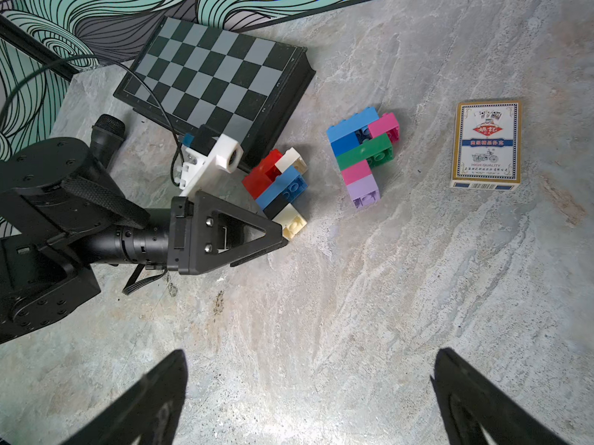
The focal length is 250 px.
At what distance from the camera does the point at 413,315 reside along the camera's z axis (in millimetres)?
253

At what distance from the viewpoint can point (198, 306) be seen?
0.356 metres

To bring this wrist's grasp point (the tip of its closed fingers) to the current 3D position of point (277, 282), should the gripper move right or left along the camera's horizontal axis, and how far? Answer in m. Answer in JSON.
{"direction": "left", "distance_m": 0.028}

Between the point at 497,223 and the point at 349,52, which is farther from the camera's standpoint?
the point at 349,52

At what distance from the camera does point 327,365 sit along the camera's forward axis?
0.273 m

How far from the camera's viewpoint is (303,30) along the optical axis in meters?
0.407

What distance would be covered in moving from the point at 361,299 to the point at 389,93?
0.251 meters

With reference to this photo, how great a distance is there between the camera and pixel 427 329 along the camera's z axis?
0.246m

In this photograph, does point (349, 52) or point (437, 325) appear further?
point (349, 52)

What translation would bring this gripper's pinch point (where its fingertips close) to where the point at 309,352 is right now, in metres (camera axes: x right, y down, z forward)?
(0.010, 0.087, 0.188)

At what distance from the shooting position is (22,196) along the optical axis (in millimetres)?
197

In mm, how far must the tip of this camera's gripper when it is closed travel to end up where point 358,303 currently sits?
195

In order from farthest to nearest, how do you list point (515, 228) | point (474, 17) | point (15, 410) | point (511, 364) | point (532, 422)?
point (15, 410) → point (474, 17) → point (515, 228) → point (511, 364) → point (532, 422)

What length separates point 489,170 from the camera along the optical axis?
24.2 centimetres

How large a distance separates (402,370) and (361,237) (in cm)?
13.2

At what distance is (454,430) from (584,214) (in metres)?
0.263

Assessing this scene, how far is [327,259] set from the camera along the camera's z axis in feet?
0.986

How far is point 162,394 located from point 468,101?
36.4 centimetres

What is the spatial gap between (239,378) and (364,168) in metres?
0.277

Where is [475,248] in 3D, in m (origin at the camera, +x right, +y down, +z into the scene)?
(0.181, 0.024, 0.246)

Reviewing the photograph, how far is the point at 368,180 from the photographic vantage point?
273 millimetres

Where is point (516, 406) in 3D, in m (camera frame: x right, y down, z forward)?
(0.060, 0.047, 0.066)

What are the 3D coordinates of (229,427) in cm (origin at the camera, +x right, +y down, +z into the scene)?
(-7.9, 22.5, 30.0)

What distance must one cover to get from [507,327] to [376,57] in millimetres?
344

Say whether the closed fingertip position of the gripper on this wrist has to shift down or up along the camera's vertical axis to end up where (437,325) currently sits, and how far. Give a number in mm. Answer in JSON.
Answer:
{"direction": "down", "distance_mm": 45}

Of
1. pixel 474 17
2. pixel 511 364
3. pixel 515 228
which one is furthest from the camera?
pixel 474 17
